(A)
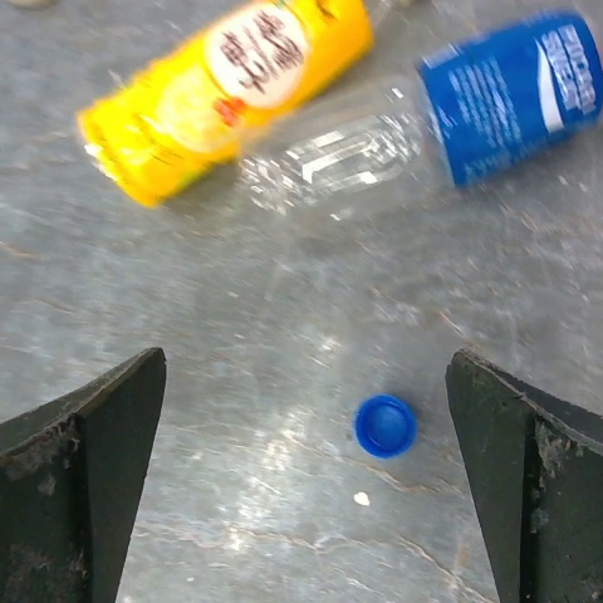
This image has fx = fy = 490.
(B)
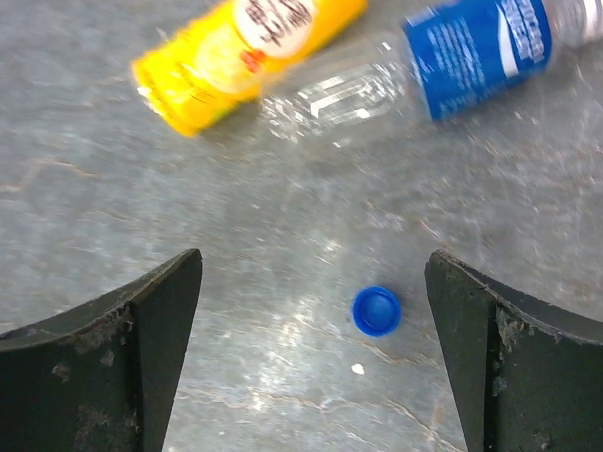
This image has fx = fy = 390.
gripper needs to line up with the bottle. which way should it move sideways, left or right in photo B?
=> Right
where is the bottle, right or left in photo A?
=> Right
